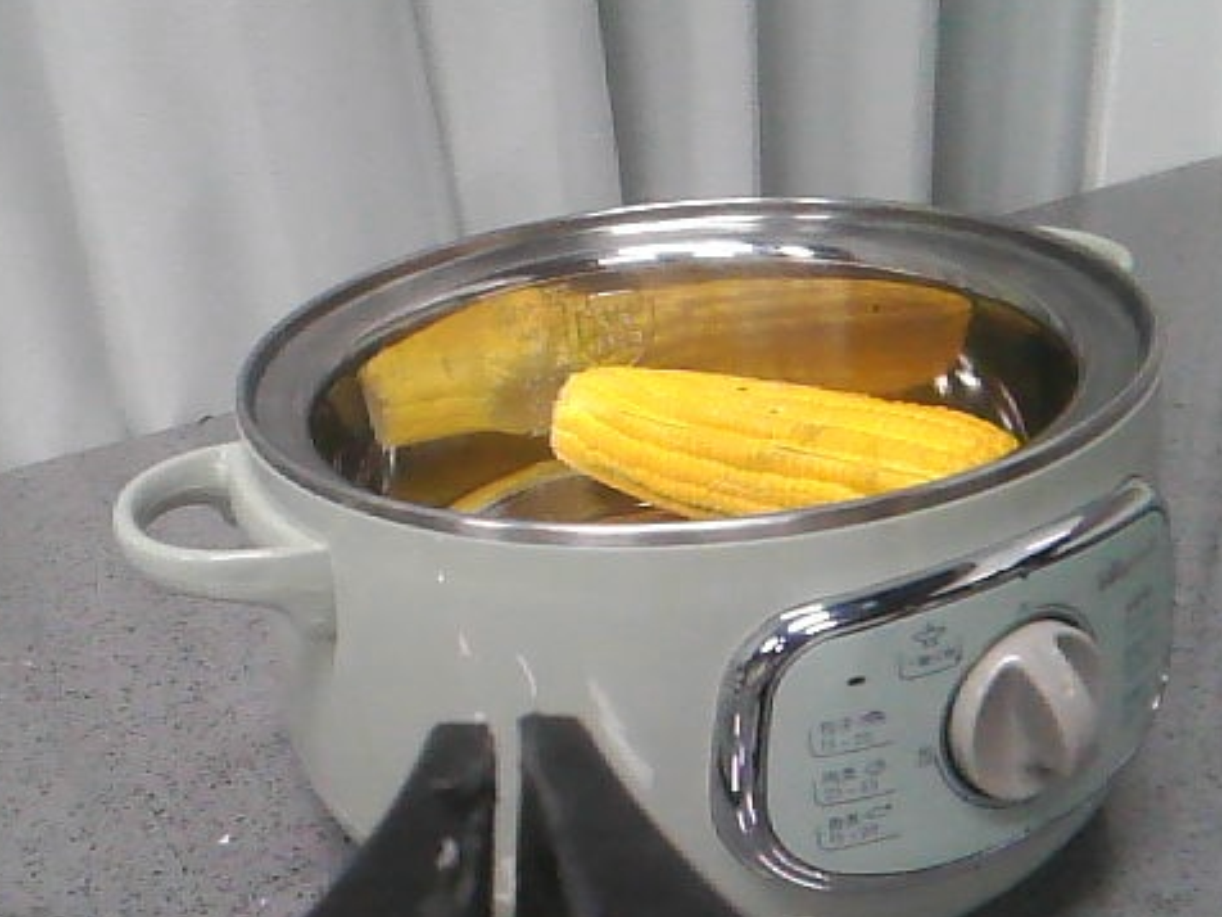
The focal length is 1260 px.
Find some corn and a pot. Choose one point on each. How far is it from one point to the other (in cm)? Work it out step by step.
Corn: pixel (486, 368), depth ≈ 43.1 cm
Pot: pixel (869, 705), depth ≈ 25.4 cm
Difference in the image plane ≈ 11.7 cm
Depth difference = 43.1 − 25.4 = 17.7 cm
Straight-line distance = √(difference in the image plane² + depth difference²) = √(11.7² + 17.7²) = 21.2 cm
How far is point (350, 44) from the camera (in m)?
0.626
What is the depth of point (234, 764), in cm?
43.4
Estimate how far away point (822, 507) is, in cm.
25.2
